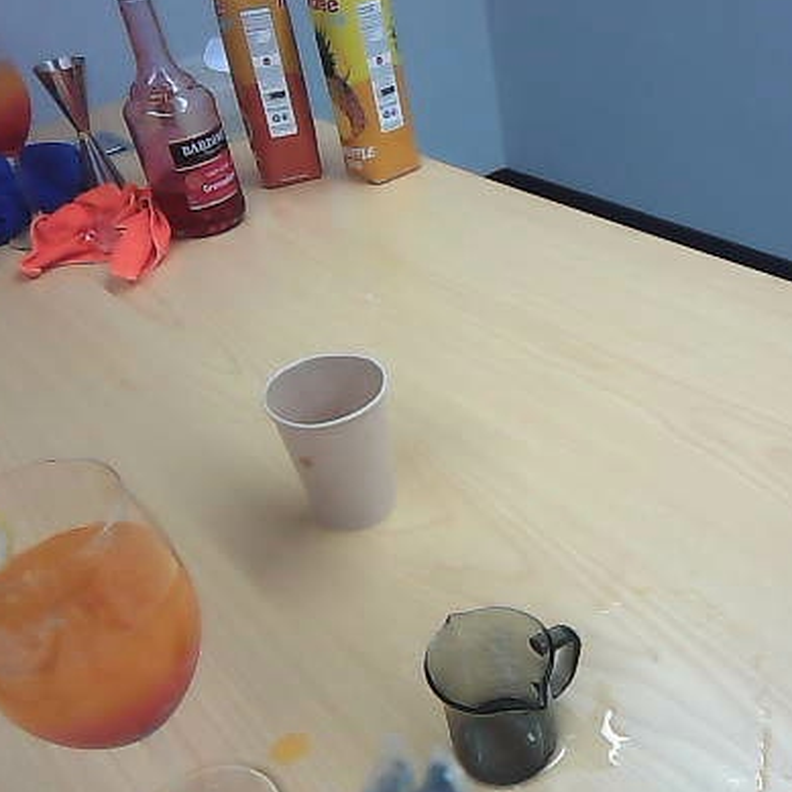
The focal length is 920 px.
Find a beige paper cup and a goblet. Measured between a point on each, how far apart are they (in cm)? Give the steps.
Beige paper cup: pixel (334, 442), depth: about 52.8 cm
Goblet: pixel (74, 638), depth: about 31.0 cm
Gap across the image: about 7.5 cm
Depth gap = 52.8 - 31.0 = 21.8 cm
Total distance = sqrt(gap across the image^2 + depth gap^2) = sqrt(7.5^2 + 21.8^2) = 23.1 cm
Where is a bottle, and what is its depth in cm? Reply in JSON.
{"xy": [180, 129], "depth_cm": 91.9}
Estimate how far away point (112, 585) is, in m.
0.317
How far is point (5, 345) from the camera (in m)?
0.829
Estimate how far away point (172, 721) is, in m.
0.481
